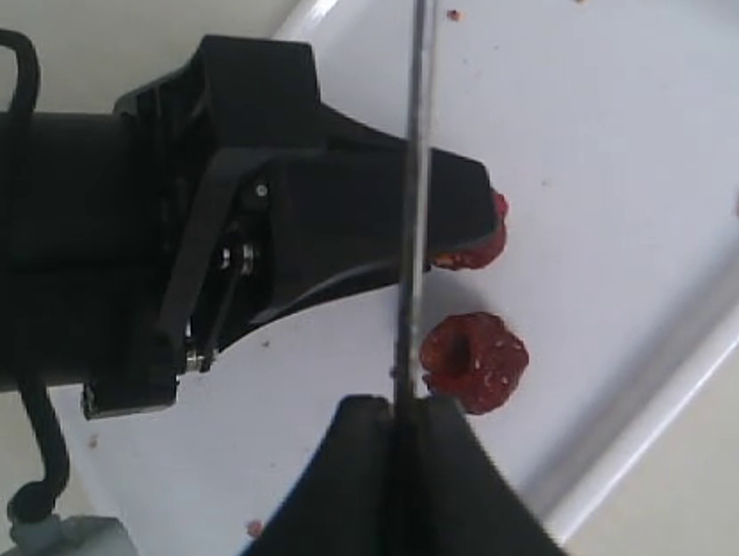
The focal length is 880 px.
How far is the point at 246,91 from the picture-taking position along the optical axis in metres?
0.158

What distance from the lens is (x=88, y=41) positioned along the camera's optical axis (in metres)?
0.393

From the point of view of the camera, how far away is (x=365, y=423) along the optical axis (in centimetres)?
10.7

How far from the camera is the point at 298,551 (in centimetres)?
8.1

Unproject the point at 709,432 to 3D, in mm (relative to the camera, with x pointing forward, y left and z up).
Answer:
(215, -83, -37)

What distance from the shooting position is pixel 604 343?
0.232 m

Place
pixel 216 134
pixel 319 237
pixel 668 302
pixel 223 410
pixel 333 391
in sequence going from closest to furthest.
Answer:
pixel 216 134, pixel 319 237, pixel 668 302, pixel 333 391, pixel 223 410

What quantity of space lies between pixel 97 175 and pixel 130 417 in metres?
0.152

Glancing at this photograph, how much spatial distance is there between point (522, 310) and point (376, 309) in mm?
48

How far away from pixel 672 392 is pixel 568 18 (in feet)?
0.385

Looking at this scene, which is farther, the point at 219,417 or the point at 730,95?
the point at 219,417

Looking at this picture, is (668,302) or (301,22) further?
(301,22)

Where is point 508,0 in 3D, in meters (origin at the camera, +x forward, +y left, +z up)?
(0.275, -0.044, 0.089)

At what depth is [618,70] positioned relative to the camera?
24.9cm

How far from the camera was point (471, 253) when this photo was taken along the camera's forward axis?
243 millimetres

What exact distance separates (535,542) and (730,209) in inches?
6.52

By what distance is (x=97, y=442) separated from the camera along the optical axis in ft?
1.047

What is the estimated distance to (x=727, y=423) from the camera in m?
0.214

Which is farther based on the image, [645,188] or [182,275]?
[645,188]

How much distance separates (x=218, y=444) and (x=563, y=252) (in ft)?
0.426

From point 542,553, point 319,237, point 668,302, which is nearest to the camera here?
point 542,553

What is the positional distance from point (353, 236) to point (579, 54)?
0.362 ft

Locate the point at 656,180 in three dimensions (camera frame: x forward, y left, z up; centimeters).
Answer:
(23.5, -7.8, 2.6)
